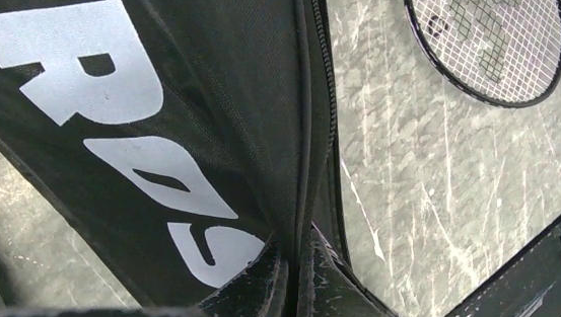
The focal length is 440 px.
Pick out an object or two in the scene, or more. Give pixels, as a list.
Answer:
- CROSSWAY racket bag (95, 92)

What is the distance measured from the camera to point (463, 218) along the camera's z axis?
18.42 inches

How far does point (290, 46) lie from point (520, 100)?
485 mm

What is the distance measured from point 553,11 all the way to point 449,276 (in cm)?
36.1

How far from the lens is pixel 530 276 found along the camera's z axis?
1.679 ft

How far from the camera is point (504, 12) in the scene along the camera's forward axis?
49.5 cm

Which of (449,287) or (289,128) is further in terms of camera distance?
(449,287)

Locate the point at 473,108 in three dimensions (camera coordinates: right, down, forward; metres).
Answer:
(0.216, -0.056, 0.475)

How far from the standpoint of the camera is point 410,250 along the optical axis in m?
0.438

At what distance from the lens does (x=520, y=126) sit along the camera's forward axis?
0.507m

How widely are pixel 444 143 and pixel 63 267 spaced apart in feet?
1.213

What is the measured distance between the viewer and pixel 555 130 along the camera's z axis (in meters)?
0.533

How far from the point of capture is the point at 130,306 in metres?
0.331

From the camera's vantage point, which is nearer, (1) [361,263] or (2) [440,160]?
(1) [361,263]

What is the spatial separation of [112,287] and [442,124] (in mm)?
349

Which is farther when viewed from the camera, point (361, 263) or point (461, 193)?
point (461, 193)

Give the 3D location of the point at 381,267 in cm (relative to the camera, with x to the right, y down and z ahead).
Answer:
(10.2, 10.9, 42.4)

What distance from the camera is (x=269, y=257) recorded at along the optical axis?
111mm
